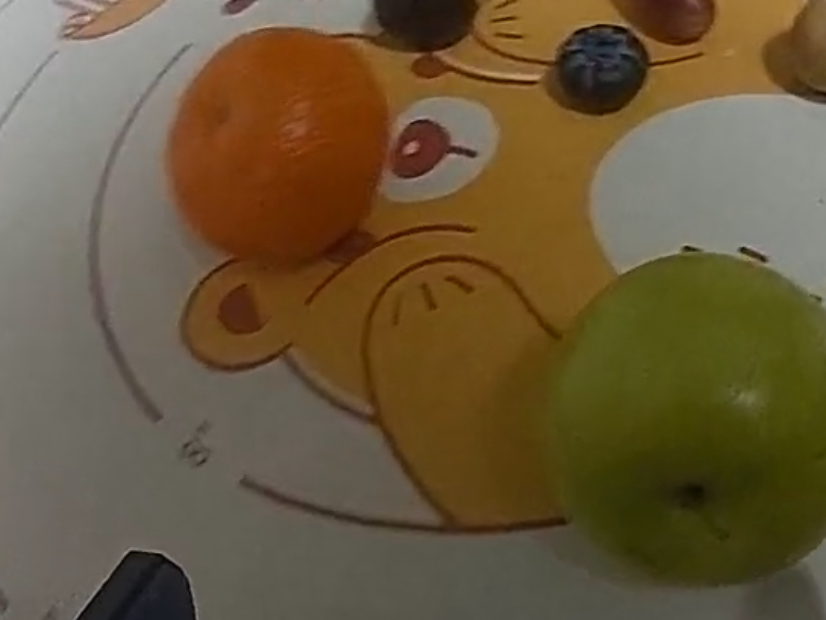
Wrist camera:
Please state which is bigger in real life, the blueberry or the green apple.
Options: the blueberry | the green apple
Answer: the green apple
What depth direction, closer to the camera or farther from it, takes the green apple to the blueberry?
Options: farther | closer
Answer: farther
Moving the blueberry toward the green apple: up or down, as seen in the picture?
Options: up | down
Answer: down
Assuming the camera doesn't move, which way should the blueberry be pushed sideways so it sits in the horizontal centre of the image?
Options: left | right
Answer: left
